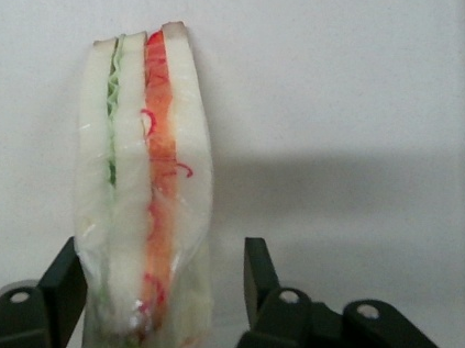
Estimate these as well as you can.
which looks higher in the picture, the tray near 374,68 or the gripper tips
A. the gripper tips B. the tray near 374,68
B

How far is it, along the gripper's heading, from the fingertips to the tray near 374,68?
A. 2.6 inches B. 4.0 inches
A

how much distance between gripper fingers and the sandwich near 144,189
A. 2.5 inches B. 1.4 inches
B

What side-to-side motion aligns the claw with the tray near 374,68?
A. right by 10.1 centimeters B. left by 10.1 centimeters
A

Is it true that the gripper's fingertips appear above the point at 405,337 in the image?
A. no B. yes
B

